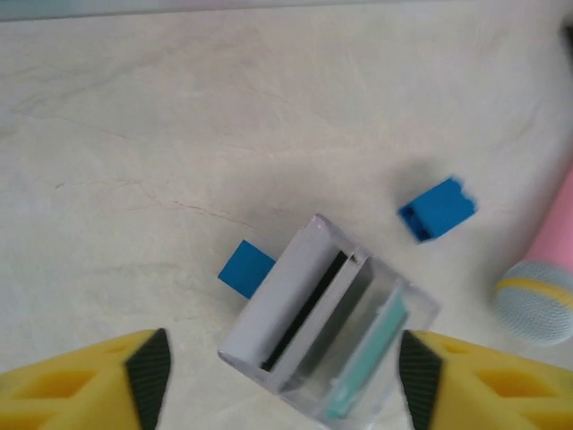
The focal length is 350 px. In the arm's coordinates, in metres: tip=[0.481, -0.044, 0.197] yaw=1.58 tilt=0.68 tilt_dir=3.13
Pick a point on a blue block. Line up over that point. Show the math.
Blue block: at (245, 270)
Spot straight below the gripper: (279, 321)
Error right in the image ≈ -0.023 m
Error up in the image ≈ 0.031 m
Image right, in the arm's axes = (cos(yaw), sin(yaw)) = (cos(1.58), sin(1.58)) = (-0.009, 1.000)
Image up, in the arm's axes = (-sin(yaw), cos(yaw)) = (-1.000, -0.009)
Move = error right * image right + error up * image up = -0.023 * (-0.009, 1.000) + 0.031 * (-1.000, -0.009) = (-0.031, -0.023) m
New position = tip + move = (0.481, -0.044) + (-0.031, -0.023) = (0.450, -0.067) m
Distance to move = sqrt((-0.031)^2 + (-0.023)^2) = 0.039 m
Lined up to begin with (within 0.02 m)? 0.039 >= 0.02, so no
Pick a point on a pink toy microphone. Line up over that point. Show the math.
Pink toy microphone: at (534, 293)
Spot straight below the gripper: (279, 321)
Error right in the image ≈ 0.165 m
Error up in the image ≈ 0.013 m
Image right, in the arm's axes = (cos(yaw), sin(yaw)) = (cos(1.58), sin(1.58)) = (-0.009, 1.000)
Image up, in the arm's axes = (-sin(yaw), cos(yaw)) = (-1.000, -0.009)
Move = error right * image right + error up * image up = 0.165 * (-0.009, 1.000) + 0.013 * (-1.000, -0.009) = (-0.014, 0.165) m
New position = tip + move = (0.481, -0.044) + (-0.014, 0.165) = (0.467, 0.121) m
Distance to move = sqrt((-0.014)^2 + 0.165^2) = 0.166 m
Lined up to begin with (within 0.02 m)? 0.166 >= 0.02, so no
